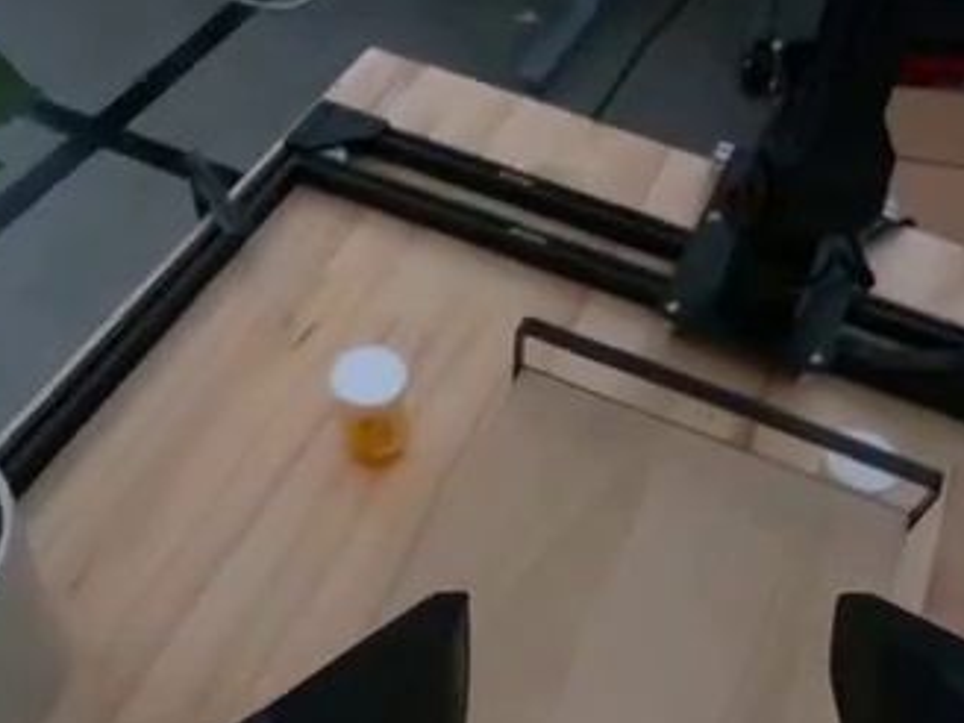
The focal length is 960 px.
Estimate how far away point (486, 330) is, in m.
0.676
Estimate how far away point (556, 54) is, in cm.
239.5
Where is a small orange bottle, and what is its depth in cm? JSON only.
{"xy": [371, 371], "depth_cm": 56.0}
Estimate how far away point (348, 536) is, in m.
0.571
